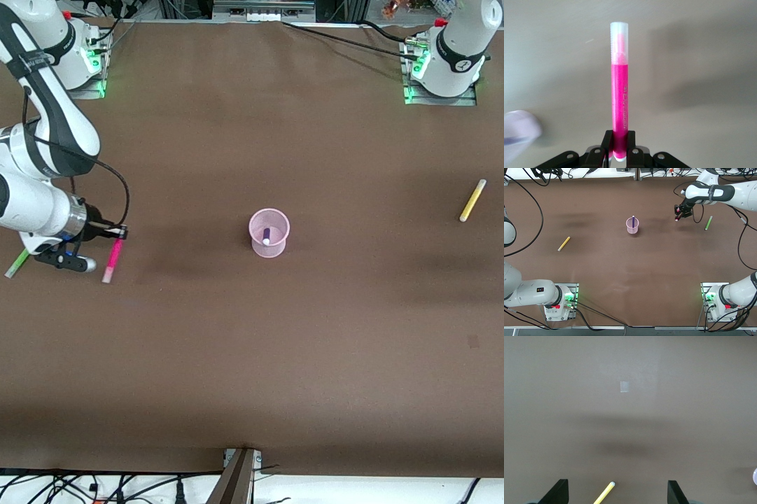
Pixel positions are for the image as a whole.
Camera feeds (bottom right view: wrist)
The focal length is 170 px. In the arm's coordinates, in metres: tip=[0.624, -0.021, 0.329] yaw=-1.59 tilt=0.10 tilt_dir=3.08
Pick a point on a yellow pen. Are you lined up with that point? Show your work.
Yellow pen: pixel (601, 497)
Going straight down, the gripper lands at: (625, 420)
Error right in the image ≈ -0.081 m
Error up in the image ≈ -0.240 m
Image right, in the arm's axes = (cos(yaw), sin(yaw)) = (cos(-1.59), sin(-1.59)) = (-0.019, -1.000)
Image up, in the arm's axes = (-sin(yaw), cos(yaw)) = (1.000, -0.019)
Move = error right · image right + error up · image up = -0.081 · (-0.019, -1.000) + (-0.240) · (1.000, -0.019) = (-0.238, 0.086) m
Goal = tip + move = (0.624, -0.021) + (-0.238, 0.086) = (0.386, 0.065) m
Length of the move = √((-0.238)² + 0.086²) = 0.253 m
Lined up (within 0.02 m)? 0.253 ≥ 0.02, so no
